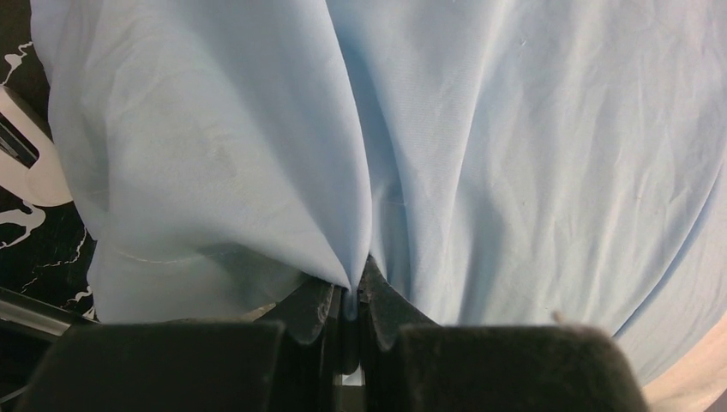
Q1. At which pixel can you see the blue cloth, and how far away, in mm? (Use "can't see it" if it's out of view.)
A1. 257,155, 123 mm

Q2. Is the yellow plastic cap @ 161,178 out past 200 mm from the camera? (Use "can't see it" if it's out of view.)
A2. can't see it

